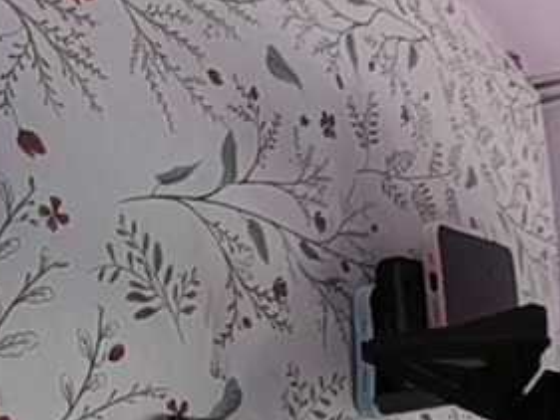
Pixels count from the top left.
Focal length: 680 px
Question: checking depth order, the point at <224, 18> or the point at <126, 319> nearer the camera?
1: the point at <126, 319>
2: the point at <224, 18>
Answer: 1: the point at <126, 319>

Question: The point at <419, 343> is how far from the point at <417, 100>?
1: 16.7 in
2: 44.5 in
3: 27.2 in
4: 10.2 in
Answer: 4: 10.2 in

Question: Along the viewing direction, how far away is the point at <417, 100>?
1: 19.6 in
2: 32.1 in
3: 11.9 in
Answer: 1: 19.6 in

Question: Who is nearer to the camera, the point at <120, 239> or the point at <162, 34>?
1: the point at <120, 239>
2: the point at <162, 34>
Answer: 1: the point at <120, 239>

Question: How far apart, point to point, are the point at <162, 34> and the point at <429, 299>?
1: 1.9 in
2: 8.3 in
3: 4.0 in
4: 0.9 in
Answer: 2: 8.3 in

